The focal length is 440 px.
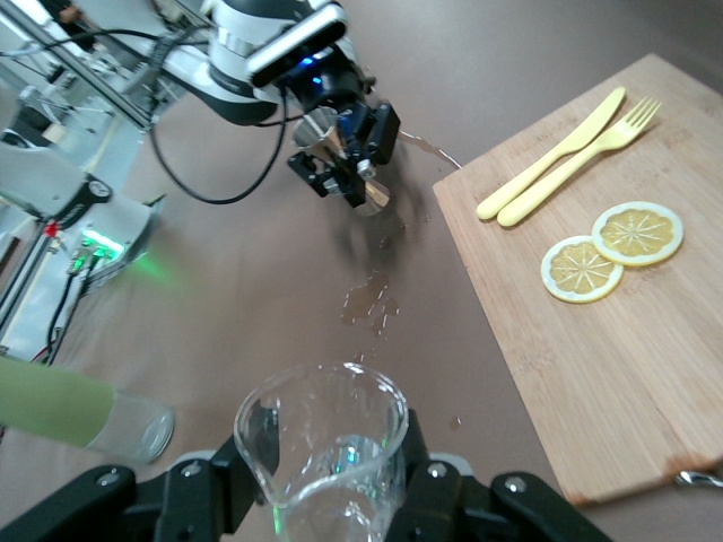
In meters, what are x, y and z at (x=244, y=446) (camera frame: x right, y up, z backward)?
(-0.035, -0.051, -0.127)

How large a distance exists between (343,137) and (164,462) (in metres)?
0.431

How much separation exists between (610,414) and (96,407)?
496 mm

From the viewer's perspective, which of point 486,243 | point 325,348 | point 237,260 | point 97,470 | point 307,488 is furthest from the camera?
point 237,260

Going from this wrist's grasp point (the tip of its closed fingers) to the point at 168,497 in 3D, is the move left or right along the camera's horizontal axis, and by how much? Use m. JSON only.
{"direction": "left", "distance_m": 0.033}

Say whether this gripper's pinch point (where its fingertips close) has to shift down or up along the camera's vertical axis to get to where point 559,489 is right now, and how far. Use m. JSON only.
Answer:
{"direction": "down", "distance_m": 0.080}

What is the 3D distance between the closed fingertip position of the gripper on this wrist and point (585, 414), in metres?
0.196

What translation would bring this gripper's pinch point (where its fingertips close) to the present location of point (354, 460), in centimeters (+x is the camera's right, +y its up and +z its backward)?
(0.7, -1.1, -0.2)

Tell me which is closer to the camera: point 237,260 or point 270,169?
point 237,260

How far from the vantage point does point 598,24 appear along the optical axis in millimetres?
491

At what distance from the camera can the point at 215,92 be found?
0.538 meters

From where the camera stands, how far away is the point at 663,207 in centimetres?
31.9

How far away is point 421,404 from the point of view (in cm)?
36.9

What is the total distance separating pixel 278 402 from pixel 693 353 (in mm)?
256

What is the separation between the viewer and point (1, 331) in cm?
139.7

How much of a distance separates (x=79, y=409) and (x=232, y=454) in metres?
0.441

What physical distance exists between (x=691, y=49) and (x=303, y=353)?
0.481m

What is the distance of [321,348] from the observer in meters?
0.470

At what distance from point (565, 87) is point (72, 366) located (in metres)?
0.911

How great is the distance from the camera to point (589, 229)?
13.61 inches

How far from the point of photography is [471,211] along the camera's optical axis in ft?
1.402

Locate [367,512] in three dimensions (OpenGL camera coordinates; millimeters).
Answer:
(1, -78, -142)

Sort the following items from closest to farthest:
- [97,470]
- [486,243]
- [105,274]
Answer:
[97,470], [486,243], [105,274]

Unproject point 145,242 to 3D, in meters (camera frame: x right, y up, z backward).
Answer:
(-0.467, 0.065, -0.926)

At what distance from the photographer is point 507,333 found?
0.340 metres

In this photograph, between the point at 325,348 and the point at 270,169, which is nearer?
the point at 325,348

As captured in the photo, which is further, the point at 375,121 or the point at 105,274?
the point at 105,274
